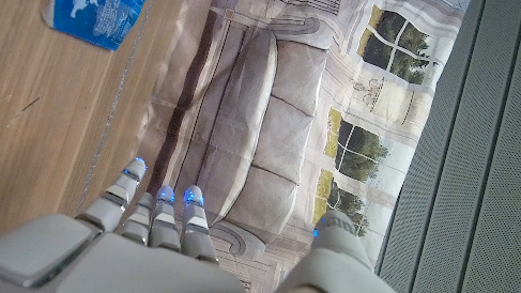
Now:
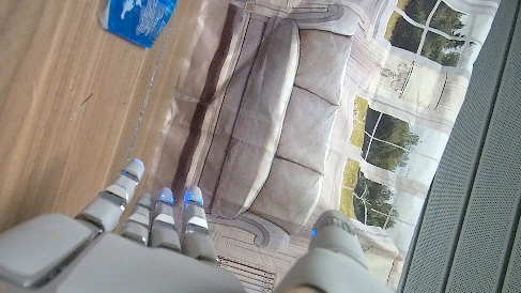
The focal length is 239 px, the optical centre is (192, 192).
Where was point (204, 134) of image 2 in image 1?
[181, 140]
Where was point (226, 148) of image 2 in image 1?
[202, 155]
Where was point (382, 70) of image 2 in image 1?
[355, 84]
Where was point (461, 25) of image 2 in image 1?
[426, 46]
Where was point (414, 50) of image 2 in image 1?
[384, 67]
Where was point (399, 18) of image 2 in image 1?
[371, 36]
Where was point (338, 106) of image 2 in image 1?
[313, 117]
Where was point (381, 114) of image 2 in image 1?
[353, 127]
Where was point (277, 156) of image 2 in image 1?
[253, 165]
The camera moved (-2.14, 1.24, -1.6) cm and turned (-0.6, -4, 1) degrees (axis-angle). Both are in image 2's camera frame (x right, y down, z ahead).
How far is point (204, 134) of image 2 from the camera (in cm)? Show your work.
In image 1: (181, 140)
Lens distortion: small
Without the rotation = (181, 140) rotated by (0.6, 4, -1) degrees = (197, 137)
Parallax in x = 197 − 204 = -7 px, too small to triangulate
Depth ≈ 64.2 cm
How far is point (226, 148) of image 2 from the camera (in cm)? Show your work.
In image 1: (202, 155)
Lens distortion: small
Without the rotation = (202, 155) rotated by (0.6, 4, -1) degrees = (218, 152)
Parallax in x = 218 − 226 = -8 px, too small to triangulate
Depth ≈ 62.7 cm
